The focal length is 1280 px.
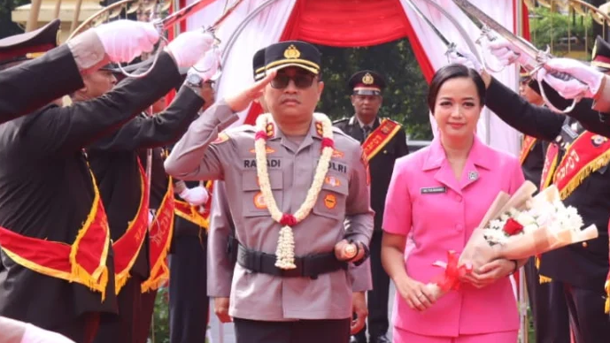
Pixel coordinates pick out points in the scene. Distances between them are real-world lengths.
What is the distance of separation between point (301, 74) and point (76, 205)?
0.99m

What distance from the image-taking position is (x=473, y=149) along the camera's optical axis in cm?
461

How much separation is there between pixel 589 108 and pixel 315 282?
3.77 feet

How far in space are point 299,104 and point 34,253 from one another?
3.71 feet

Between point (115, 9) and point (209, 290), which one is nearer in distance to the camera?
point (209, 290)

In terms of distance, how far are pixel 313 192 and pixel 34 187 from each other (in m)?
1.02

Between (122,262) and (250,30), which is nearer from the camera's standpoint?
(122,262)

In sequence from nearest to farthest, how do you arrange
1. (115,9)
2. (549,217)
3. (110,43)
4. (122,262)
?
(110,43) < (549,217) < (122,262) < (115,9)

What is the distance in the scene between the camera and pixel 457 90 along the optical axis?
4.56 m

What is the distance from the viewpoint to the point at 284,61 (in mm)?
4692

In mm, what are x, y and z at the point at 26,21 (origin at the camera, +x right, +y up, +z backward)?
(-3000, 1616, -13920)

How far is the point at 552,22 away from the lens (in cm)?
1732

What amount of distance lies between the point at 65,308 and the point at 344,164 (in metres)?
1.18

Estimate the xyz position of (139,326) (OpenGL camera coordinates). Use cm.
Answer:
(-69, -65, -541)

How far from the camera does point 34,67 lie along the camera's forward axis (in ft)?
10.8

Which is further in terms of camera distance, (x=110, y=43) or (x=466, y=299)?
(x=466, y=299)

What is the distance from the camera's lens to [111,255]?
14.7ft

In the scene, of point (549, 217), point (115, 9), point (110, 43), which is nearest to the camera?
point (110, 43)

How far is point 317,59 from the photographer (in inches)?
190

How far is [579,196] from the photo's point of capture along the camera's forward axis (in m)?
5.61

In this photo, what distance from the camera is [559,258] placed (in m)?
5.61

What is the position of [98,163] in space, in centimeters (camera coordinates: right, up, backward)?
(-85, 3, -534)

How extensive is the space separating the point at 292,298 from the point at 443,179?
2.25ft
